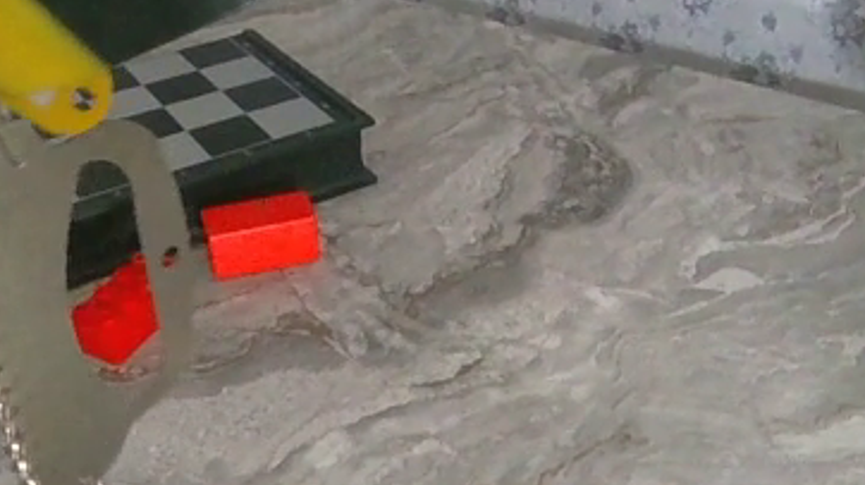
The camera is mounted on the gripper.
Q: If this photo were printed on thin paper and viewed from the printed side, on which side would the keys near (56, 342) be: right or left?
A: Left
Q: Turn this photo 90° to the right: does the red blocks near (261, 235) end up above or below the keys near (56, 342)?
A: Below
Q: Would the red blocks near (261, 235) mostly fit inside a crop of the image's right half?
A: No
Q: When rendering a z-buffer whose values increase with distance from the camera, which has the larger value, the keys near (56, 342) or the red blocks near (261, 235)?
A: The red blocks
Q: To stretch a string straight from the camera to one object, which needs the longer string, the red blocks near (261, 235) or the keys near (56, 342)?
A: The red blocks
